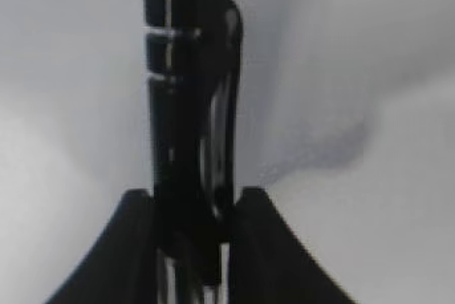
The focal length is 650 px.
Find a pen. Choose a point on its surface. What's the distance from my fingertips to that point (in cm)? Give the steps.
Where the fingertips would meet: at (190, 207), depth ≈ 12.1 cm
Pen: at (191, 17), depth ≈ 10.2 cm
Ahead = object depth − fingertip depth = 10.2 − 12.1 = -1.9 cm
Right of the fingertips ≈ 0.0 cm
Down from the fingertips ≈ -3.4 cm
Straight-line distance = √(ahead² + right² + down²) = √((-1.9)² + 0.0² + (-3.4)²) = 3.9 cm
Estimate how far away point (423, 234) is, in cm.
13.7
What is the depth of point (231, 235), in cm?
10.7
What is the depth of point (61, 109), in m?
0.129
